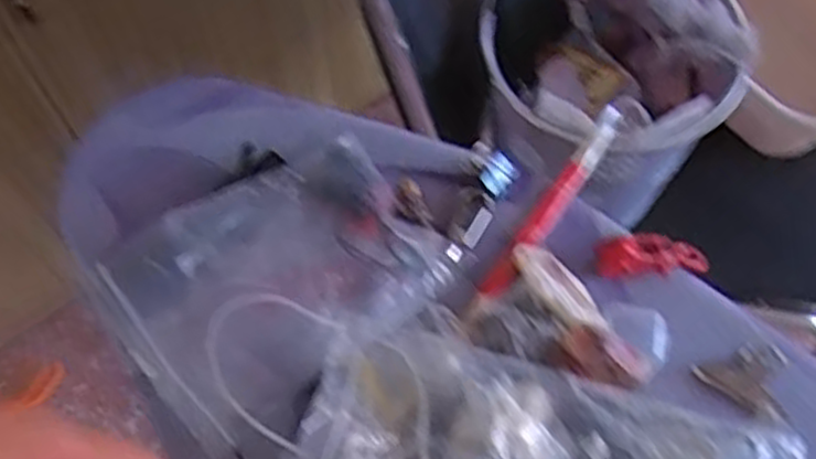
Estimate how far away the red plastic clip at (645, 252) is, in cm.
50.7
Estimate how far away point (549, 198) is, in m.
0.52
